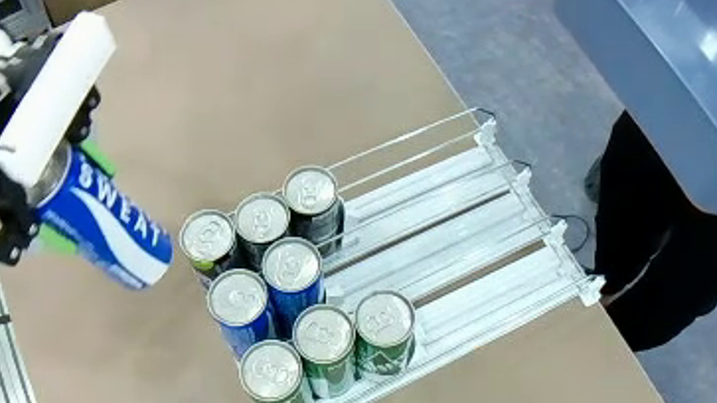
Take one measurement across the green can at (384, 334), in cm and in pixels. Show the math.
Physical size ≈ 4.7 cm
Edges: (356, 334), (413, 334)
Size in pixels = 413 - 356 = 57 px
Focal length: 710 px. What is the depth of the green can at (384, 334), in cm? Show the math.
Distance from the camera = focal length · physical size / size in pixels = 710 · 4.7 / 57 = 58.5 cm
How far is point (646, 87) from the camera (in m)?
0.557
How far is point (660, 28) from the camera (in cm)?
65.4
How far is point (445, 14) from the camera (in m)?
2.076
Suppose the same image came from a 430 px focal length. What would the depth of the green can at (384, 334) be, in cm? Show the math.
Distance from the camera = focal length · physical size / size in pixels = 430 · 4.7 / 57 = 35.5 cm
